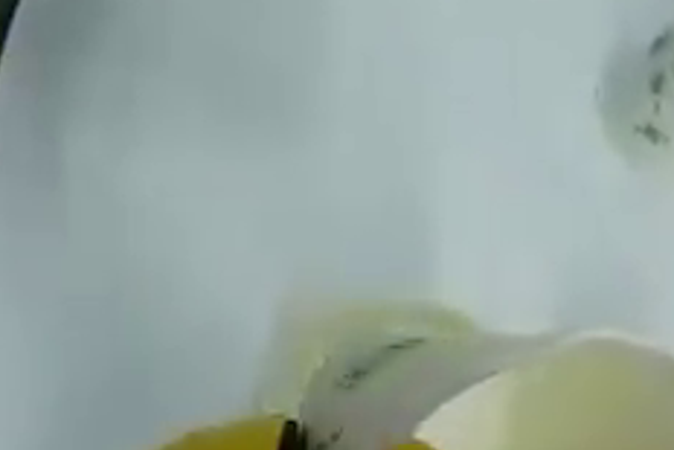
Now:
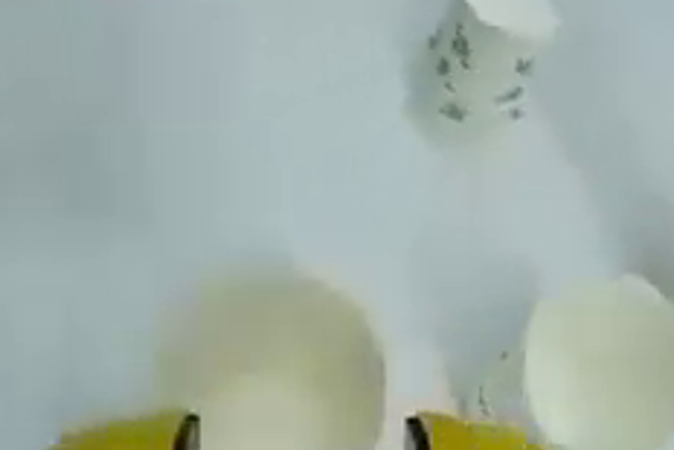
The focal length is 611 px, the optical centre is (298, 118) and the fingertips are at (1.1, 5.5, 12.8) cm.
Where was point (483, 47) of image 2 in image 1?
out of view
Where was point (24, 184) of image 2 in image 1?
[162, 60]
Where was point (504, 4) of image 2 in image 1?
out of view
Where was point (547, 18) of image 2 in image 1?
out of view
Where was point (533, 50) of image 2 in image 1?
out of view
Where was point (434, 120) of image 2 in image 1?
[625, 135]
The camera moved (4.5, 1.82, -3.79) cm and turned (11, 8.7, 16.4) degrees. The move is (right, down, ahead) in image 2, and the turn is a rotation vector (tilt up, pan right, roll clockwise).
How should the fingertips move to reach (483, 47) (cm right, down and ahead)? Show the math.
Same point in image 1: out of view, so can't triangulate
Estimated depth ≈ 27.5 cm
Right of the camera ≈ 8.7 cm
Down from the camera ≈ -3.3 cm
From the fingertips = (right, down, depth) - fingertips = (8.7, -3.3, 27.5) - (1.1, 5.5, 12.8) = (7.6, -8.8, 14.7) cm
Between the fingers? no
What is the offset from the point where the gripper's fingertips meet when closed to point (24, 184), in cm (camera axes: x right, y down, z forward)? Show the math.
Same point in image 1: (162, 60)
Lens distortion: too large to triangulate
Estimated depth ≈ 28.8 cm
Right of the camera ≈ -13.9 cm
Down from the camera ≈ 3.4 cm
From the fingertips = (right, down, depth) - fingertips = (-13.9, 3.4, 28.8) - (1.1, 5.5, 12.8) = (-15.0, -2.1, 16.0) cm
Between the fingers? no
